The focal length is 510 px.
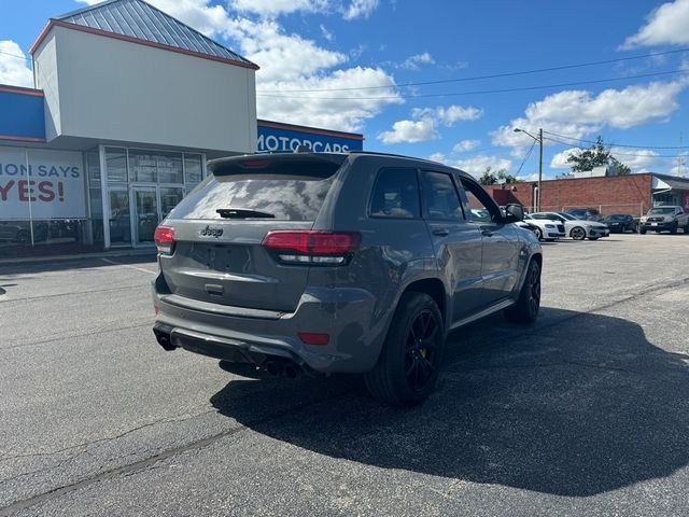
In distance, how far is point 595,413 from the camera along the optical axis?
3760 millimetres

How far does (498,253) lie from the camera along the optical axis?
17.7 ft

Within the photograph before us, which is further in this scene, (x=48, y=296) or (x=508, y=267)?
(x=48, y=296)

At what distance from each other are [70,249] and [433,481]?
20.0 m

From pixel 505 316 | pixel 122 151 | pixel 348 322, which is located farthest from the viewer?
pixel 122 151

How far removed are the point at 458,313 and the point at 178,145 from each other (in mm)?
17418

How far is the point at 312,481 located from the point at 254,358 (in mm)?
851

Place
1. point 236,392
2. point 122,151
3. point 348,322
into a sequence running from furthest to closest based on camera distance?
point 122,151, point 236,392, point 348,322

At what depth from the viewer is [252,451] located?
10.4 feet

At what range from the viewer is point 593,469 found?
2984 millimetres

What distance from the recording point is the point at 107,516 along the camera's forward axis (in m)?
2.52

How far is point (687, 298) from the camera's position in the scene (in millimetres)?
8461

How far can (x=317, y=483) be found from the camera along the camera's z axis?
2836 mm

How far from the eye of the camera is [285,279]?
3.27 metres

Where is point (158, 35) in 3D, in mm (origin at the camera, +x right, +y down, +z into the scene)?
(-7093, -8532, 19344)

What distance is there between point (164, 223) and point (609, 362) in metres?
4.38

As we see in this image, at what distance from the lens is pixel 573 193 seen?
49406 millimetres

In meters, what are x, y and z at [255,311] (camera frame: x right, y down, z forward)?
(-0.59, 0.36, 3.39)

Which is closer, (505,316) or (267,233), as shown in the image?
(267,233)

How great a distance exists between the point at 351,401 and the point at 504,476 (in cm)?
140

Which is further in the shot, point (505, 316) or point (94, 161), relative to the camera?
point (94, 161)

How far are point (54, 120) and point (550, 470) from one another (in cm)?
1885

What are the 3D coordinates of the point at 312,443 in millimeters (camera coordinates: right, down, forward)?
(-207, 1206, 3309)
